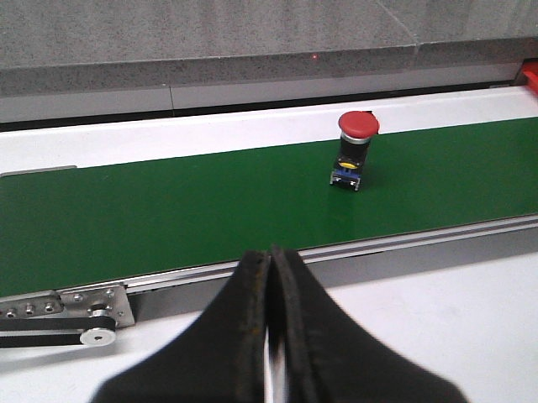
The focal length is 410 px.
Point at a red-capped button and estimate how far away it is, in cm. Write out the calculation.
Pixel: (359, 125)
Edge pixels: (339, 124), (378, 124)
Apparent span = 378 - 339 = 39 px
True span ≈ 3.5 cm
Distance = focal length * true span / apparent span = 410 * 3.5 / 39 = 36.8 cm
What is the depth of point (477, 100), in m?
0.693
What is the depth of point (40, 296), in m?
0.328
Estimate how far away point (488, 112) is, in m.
0.665
